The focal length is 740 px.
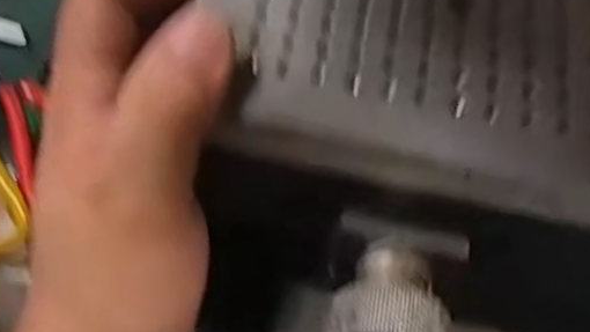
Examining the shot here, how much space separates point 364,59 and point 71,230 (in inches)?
3.87

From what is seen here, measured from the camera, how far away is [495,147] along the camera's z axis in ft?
0.70

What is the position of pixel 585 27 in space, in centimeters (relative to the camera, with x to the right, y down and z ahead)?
(8.7, -4.1, 24.1)

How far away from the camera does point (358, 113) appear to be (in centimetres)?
21.1

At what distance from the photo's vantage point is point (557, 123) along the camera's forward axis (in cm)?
22.0

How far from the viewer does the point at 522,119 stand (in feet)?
0.72

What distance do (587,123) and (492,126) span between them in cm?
2.7

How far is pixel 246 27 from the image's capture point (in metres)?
0.22

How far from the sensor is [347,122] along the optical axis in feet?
0.68

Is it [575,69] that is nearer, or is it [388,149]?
[388,149]

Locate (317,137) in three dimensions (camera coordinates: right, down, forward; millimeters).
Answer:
(6, -8, 206)

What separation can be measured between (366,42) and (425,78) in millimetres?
20

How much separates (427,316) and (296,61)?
8.2 cm

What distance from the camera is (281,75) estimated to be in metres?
0.21

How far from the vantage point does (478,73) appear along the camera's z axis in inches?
8.86

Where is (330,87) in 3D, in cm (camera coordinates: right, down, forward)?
(0.9, -2.2, 21.5)

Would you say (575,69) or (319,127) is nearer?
(319,127)

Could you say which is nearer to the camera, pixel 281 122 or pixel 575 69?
pixel 281 122

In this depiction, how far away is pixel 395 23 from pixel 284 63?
0.04m

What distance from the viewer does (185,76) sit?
19.2 centimetres
